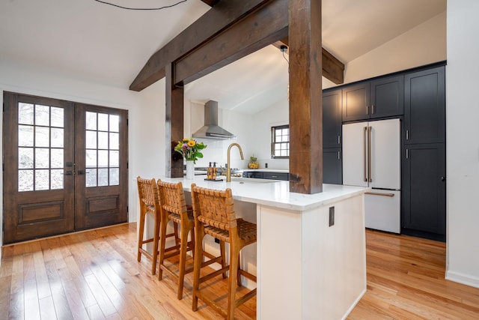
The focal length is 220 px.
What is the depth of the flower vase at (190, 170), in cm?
281.2
